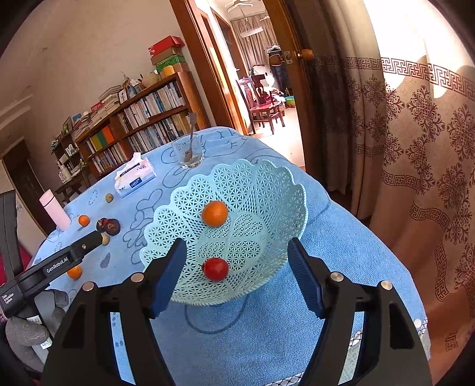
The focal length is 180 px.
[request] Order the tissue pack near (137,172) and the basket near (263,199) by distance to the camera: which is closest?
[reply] the basket
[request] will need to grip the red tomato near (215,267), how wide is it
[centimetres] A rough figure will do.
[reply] around 3 centimetres
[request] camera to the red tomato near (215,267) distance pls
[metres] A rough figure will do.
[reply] around 0.19 metres
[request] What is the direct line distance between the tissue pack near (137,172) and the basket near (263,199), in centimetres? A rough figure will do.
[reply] around 38 centimetres
